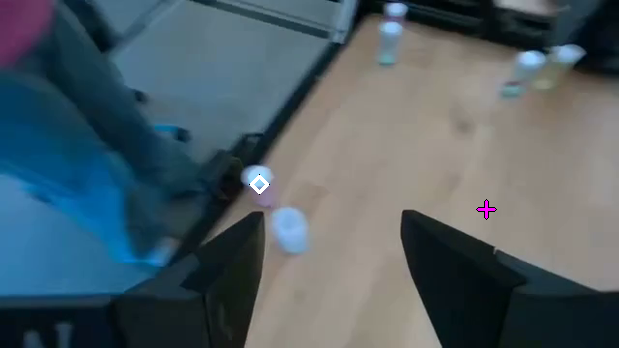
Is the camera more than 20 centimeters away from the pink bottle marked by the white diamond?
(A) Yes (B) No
(A)

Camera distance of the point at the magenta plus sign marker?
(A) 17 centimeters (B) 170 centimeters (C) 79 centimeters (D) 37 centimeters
(D)

